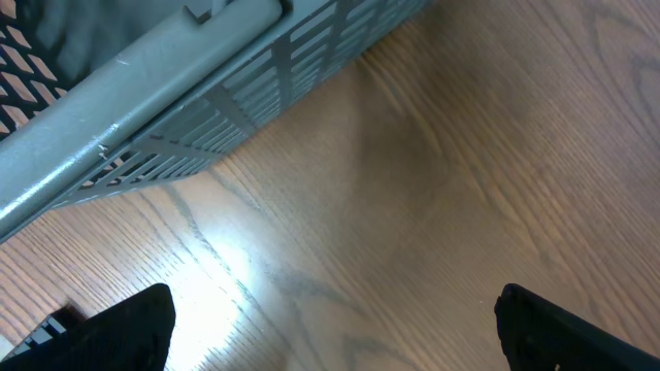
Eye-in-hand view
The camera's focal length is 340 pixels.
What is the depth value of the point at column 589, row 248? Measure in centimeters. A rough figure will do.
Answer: It's about 39 centimeters away.
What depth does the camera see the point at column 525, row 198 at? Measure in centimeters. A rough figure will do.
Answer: It's roughly 38 centimeters from the lens.
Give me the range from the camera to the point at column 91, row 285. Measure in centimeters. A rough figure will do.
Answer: Its depth is about 34 centimeters.
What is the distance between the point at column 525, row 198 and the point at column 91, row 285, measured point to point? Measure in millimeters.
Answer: About 482 millimeters apart.
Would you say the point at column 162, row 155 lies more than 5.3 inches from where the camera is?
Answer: Yes.
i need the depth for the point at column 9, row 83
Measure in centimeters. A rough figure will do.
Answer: That's 24 centimeters.
